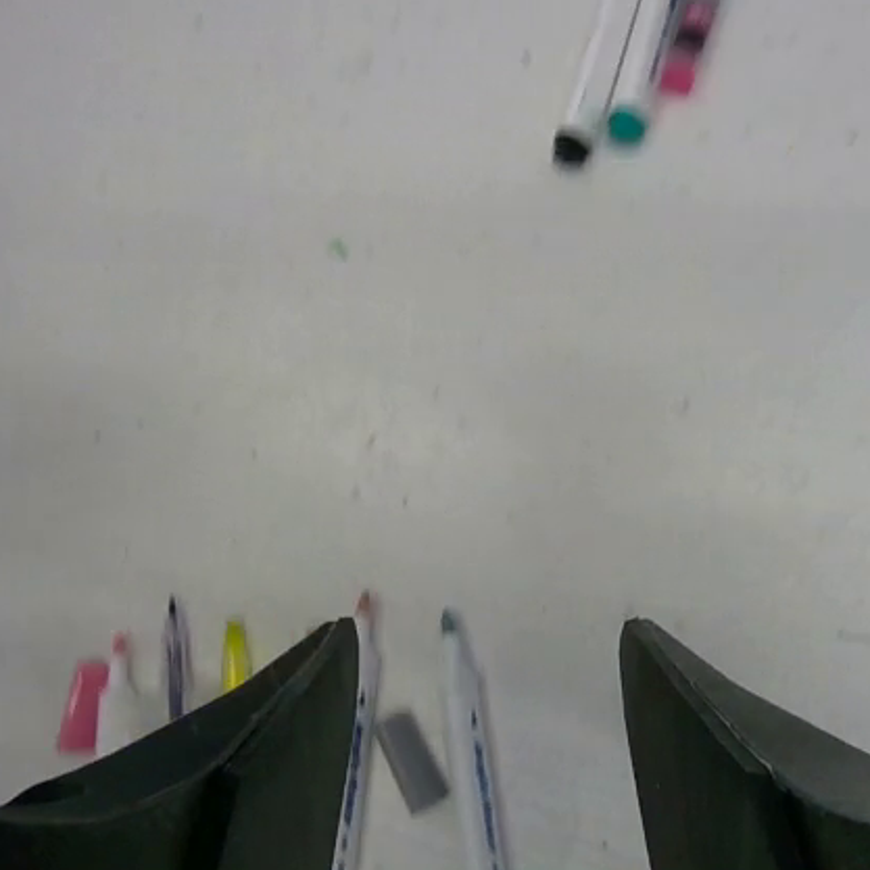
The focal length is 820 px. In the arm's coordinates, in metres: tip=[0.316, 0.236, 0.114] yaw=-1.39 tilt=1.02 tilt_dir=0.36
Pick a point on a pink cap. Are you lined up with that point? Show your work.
Pink cap: pixel (76, 737)
Spot straight below the gripper: (586, 606)
Error right in the image: about -0.180 m
Error up in the image: about -0.046 m
Image right, in the arm's axes = (cos(yaw), sin(yaw)) = (cos(-1.39), sin(-1.39)) = (0.180, -0.984)
Image up, in the arm's axes = (-sin(yaw), cos(yaw)) = (0.984, 0.180)
Move = error right * image right + error up * image up = -0.180 * (0.180, -0.984) + (-0.046) * (0.984, 0.180) = (-0.078, 0.169) m
New position = tip + move = (0.316, 0.236) + (-0.078, 0.169) = (0.238, 0.405) m
Length of the move = sqrt((-0.078)^2 + 0.169^2) = 0.186 m
Lined up (within 0.02 m)? 0.186 >= 0.02, so no
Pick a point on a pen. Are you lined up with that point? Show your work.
Pen: pixel (466, 716)
Spot straight below the gripper: (586, 606)
Error right in the image: about -0.038 m
Error up in the image: about -0.034 m
Image right, in the arm's axes = (cos(yaw), sin(yaw)) = (cos(-1.39), sin(-1.39)) = (0.180, -0.984)
Image up, in the arm's axes = (-sin(yaw), cos(yaw)) = (0.984, 0.180)
Move = error right * image right + error up * image up = -0.038 * (0.180, -0.984) + (-0.034) * (0.984, 0.180) = (-0.040, 0.031) m
New position = tip + move = (0.316, 0.236) + (-0.040, 0.031) = (0.276, 0.267) m
Length of the move = sqrt((-0.040)^2 + 0.031^2) = 0.051 m
Lined up (within 0.02 m)? 0.051 >= 0.02, so no
